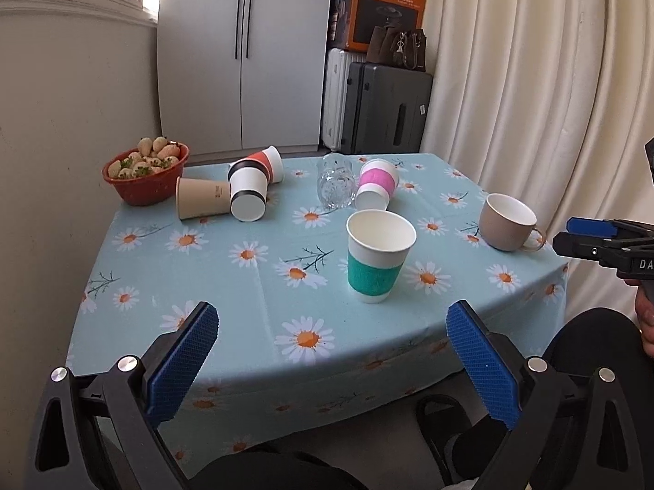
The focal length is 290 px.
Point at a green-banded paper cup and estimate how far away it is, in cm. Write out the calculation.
Position in the image: (383, 238)
Edges: (380, 210), (383, 300)
Apparent size = sqrt((383 - 380)**2 + (300 - 210)**2) = 90 px
Real size ~ 10.6 cm
Depth = focal length * real size / apparent size = 290 * 10.6 / 90 = 34.2 cm
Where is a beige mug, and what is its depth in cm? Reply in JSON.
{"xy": [506, 219], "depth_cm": 39.6}
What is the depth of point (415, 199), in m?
0.560
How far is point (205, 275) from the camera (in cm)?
34.3
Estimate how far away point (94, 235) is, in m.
0.692
